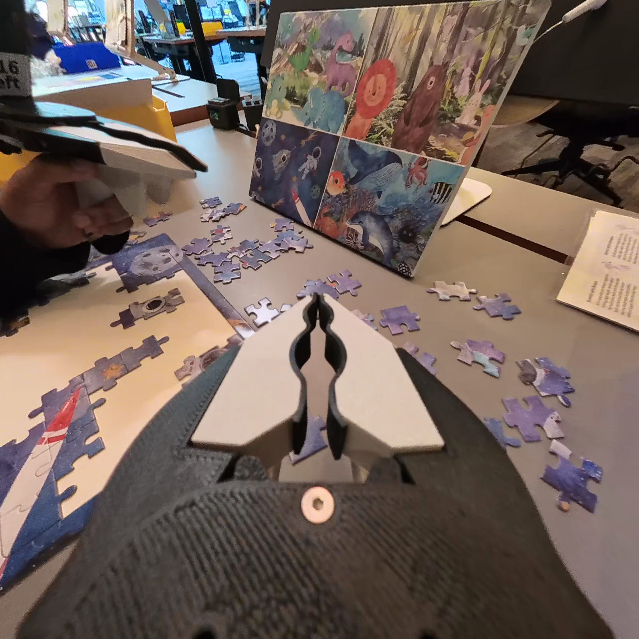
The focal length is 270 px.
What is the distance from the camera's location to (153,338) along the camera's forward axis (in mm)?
259

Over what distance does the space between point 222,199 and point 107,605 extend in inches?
19.29

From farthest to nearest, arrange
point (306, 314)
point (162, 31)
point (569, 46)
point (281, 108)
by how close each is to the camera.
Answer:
point (162, 31)
point (281, 108)
point (569, 46)
point (306, 314)

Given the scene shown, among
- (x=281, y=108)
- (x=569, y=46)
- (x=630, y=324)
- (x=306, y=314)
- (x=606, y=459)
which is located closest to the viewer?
(x=306, y=314)

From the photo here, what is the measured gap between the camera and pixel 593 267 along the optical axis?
290 millimetres

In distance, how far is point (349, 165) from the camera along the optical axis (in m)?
0.315

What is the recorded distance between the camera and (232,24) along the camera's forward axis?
13.360ft

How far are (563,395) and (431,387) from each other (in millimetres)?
201

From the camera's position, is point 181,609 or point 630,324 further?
point 630,324

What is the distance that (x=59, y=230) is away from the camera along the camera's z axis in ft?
0.858

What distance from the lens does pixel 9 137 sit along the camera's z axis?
20.9 cm

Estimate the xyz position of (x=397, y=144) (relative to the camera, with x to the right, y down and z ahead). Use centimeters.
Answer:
(8.0, -18.0, 27.6)

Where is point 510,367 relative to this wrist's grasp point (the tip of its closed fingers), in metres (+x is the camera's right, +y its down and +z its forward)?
(0.158, 0.054, 0.069)

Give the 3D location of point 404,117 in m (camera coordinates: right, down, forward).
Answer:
(0.085, -0.201, 0.268)

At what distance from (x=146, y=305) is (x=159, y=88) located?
1.142 m

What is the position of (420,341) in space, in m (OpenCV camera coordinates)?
(0.091, 0.020, 0.243)

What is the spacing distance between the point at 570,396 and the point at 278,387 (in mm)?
241

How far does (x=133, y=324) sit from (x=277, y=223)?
22.4cm

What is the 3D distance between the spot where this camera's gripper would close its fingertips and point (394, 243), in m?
0.180

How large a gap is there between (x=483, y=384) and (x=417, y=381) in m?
0.168

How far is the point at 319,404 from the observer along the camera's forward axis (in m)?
0.209

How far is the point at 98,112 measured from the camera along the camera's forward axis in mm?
415

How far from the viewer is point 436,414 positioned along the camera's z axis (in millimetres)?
71

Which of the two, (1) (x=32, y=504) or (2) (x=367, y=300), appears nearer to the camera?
(1) (x=32, y=504)

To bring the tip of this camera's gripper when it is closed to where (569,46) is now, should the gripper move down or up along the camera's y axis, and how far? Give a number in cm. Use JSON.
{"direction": "up", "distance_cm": 19.6}

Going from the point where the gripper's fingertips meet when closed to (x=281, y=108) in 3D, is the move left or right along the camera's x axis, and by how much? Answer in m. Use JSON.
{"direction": "left", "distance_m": 0.052}
